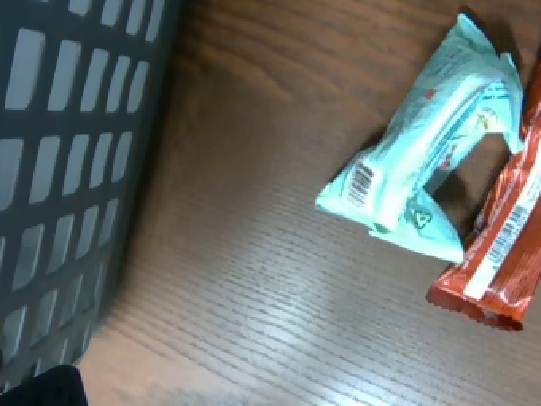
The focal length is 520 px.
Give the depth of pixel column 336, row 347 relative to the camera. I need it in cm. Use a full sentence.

The distance between the lens and pixel column 336, row 347 is 31.0 centimetres.

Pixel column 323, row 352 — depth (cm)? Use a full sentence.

Along the camera's viewing axis, pixel column 323, row 352 is 31.3 centimetres out.

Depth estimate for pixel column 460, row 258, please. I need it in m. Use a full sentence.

Pixel column 460, row 258 sits 0.250 metres from the camera.

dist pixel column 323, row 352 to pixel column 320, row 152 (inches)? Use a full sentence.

Pixel column 323, row 352 and pixel column 320, row 152 sit about 4.8 inches from each other.

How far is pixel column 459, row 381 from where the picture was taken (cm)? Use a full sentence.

Pixel column 459, row 381 has a depth from the camera of 29.3 centimetres.

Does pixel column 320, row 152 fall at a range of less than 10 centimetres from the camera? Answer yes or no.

no

